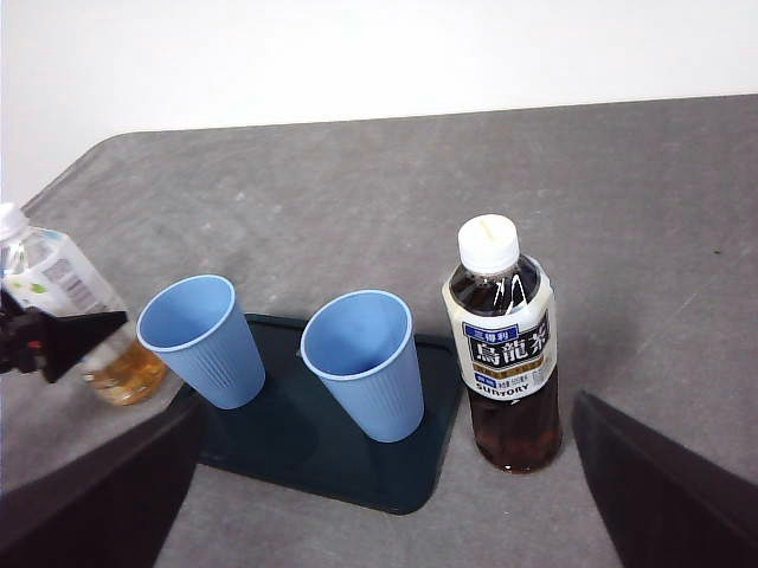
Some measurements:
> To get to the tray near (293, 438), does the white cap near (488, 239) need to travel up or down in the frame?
Down.
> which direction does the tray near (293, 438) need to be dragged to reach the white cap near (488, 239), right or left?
Right.
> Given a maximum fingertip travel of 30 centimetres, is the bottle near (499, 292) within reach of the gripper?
Yes.
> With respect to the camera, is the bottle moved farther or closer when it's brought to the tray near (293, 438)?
Farther.
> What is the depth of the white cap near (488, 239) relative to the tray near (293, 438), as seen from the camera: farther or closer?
Closer.
